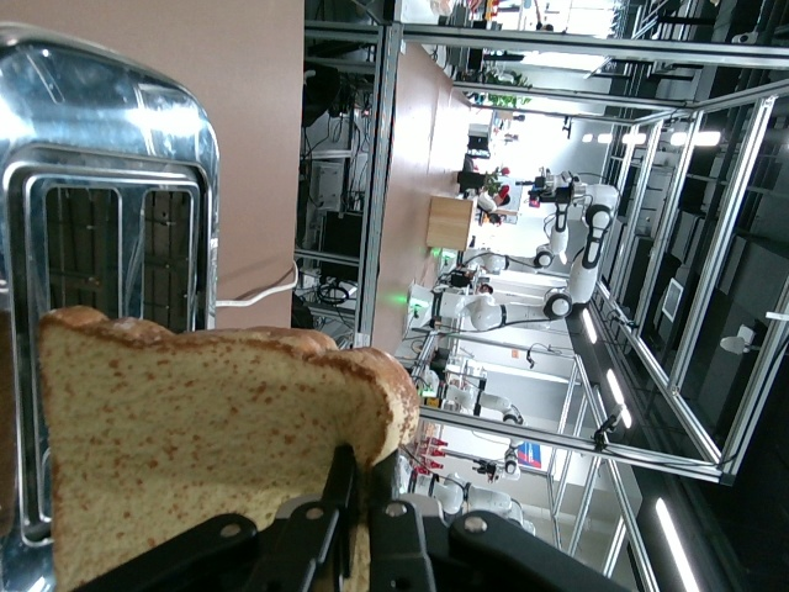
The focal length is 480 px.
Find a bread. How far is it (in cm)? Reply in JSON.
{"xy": [176, 431], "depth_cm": 15.9}
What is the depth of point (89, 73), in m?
0.183
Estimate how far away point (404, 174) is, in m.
1.559
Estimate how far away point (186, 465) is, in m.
0.161
